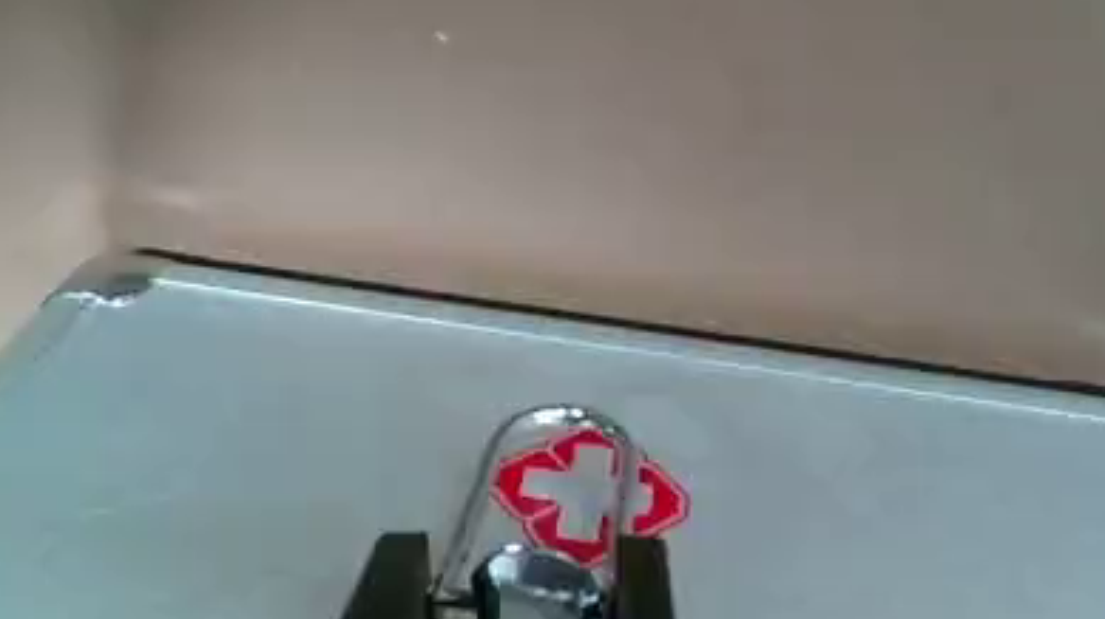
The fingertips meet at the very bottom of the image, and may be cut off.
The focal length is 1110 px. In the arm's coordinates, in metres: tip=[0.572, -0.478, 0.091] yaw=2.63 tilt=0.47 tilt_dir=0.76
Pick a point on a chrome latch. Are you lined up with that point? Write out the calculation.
Chrome latch: pixel (572, 501)
Where the gripper would land: (526, 594)
Error right in the picture ≈ 0.002 m
Error up in the picture ≈ -0.013 m (measured in the arm's xy plane; from this camera angle, the point appears above the landing spot)
Picture right, in the arm's axes = (cos(yaw), sin(yaw)) = (cos(2.63), sin(2.63)) = (-0.872, 0.490)
Picture up, in the arm's axes = (-sin(yaw), cos(yaw)) = (-0.490, -0.872)
Move = error right · picture right + error up · picture up = 0.002 · (-0.872, 0.490) + (-0.013) · (-0.490, -0.872) = (0.005, 0.012) m
Target = tip + move = (0.572, -0.478) + (0.005, 0.012) = (0.577, -0.466) m
Distance to move = √(0.005² + 0.012²) = 0.013 m
Lined up (within 0.02 m)? 0.013 < 0.02, so yes
